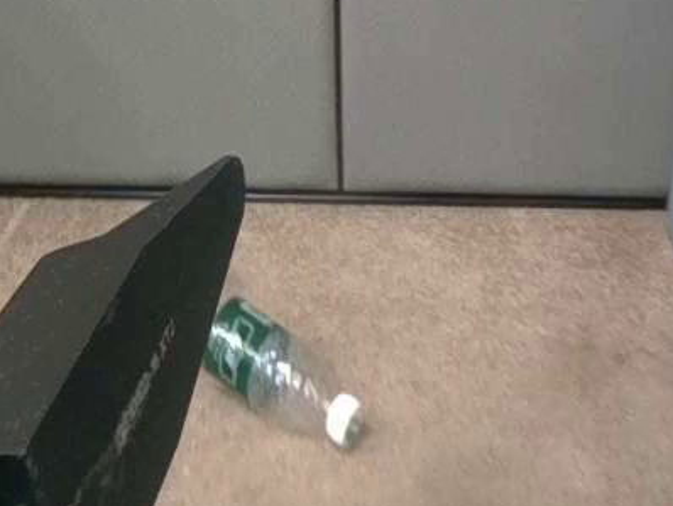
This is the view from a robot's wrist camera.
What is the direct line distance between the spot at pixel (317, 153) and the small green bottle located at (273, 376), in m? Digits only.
0.285
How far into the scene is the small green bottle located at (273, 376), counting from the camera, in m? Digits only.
0.749
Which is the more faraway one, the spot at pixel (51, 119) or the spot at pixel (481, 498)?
spot at pixel (51, 119)
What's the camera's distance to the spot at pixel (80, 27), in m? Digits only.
0.930
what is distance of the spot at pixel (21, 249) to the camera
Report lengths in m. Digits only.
0.984
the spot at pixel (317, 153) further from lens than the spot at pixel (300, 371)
Yes.
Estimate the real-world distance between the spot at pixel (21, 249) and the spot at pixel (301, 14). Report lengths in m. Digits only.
0.365
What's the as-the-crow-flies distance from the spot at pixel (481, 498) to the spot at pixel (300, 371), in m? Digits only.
0.195
